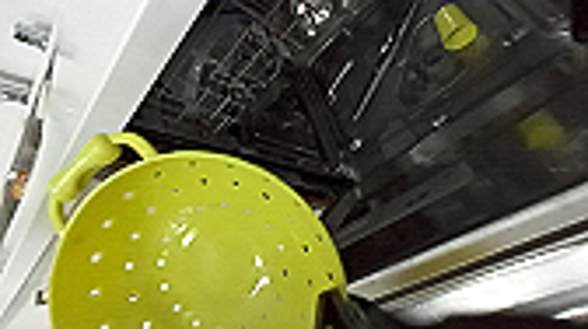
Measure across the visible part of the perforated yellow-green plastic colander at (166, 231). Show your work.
Actual size ~ 12.1 cm
Endpoints: (61, 231), (323, 231)
Size in pixels = 323 - 61 = 262 px
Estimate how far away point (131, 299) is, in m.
0.16
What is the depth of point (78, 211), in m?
0.14
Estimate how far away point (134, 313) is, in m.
0.16
